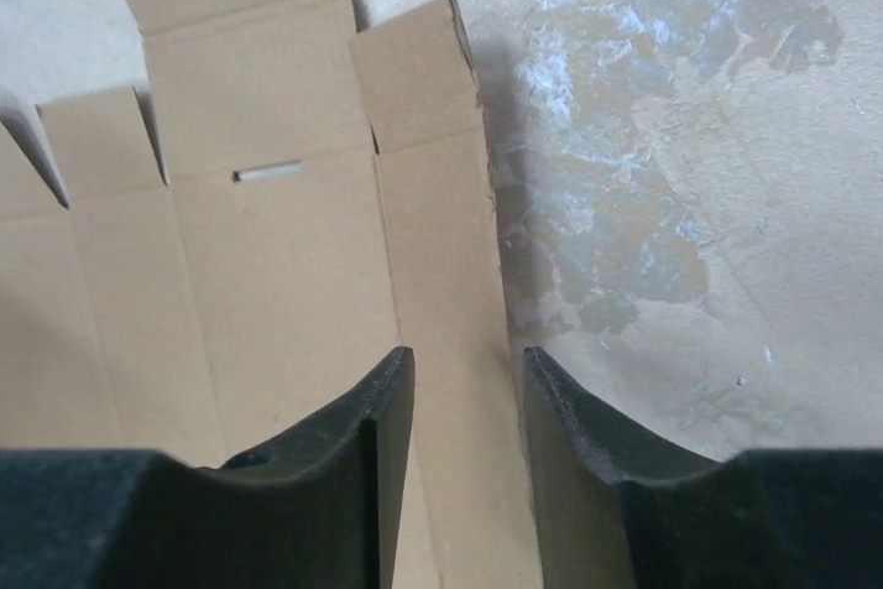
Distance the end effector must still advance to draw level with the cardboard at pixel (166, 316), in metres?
0.055 m along the approach axis.
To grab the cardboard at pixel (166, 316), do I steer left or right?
The cardboard at pixel (166, 316)? left.
